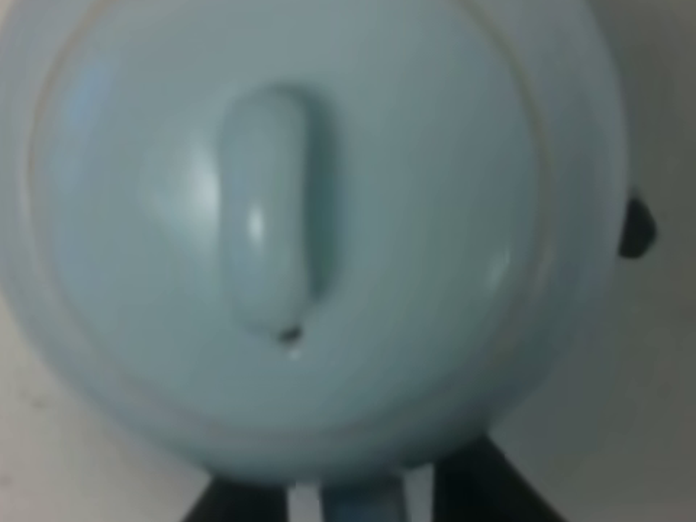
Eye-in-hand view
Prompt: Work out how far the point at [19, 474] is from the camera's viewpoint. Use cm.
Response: approximately 16.7 centimetres

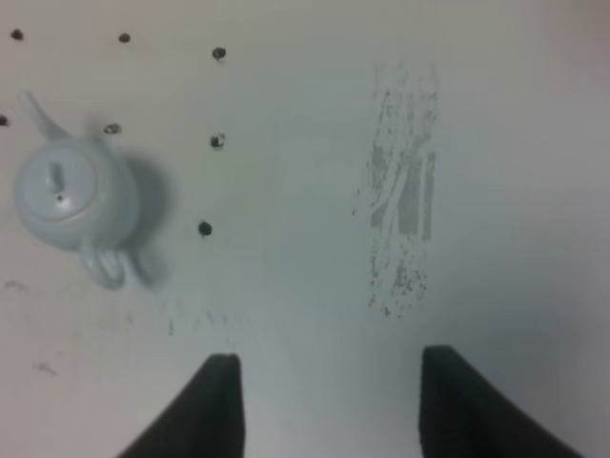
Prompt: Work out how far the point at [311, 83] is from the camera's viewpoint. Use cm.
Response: approximately 43.1 centimetres

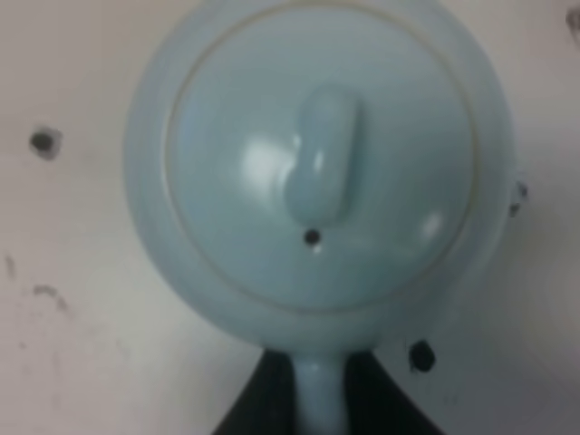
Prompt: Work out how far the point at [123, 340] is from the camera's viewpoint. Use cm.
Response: approximately 20.2 centimetres

